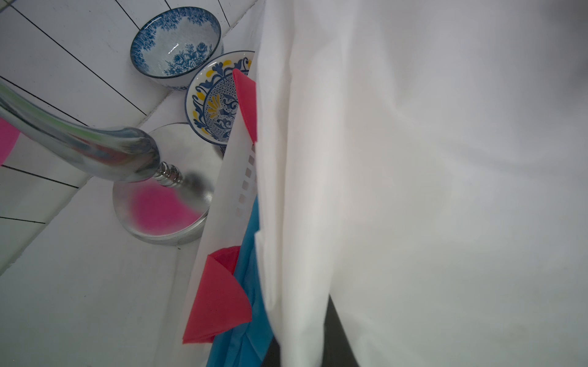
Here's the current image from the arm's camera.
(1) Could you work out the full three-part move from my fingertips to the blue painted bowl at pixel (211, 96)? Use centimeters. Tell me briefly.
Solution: Head 11.3 centimeters left, 6.3 centimeters up and 21.6 centimeters forward.
